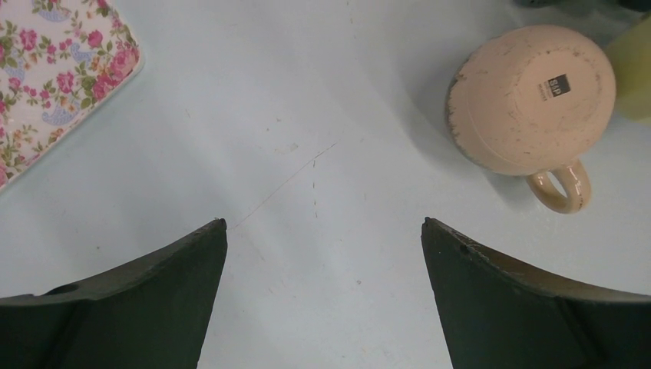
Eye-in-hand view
[request] If the gripper swept sideways toward the beige mug, which of its sides, left or right, would the gripper reach first, as seen from the camera?
[reply] left
[request] If the beige mug were knocked straight sideways toward the farther of the photo's left and right edges, which edge would it head for, left or right?
[reply] left
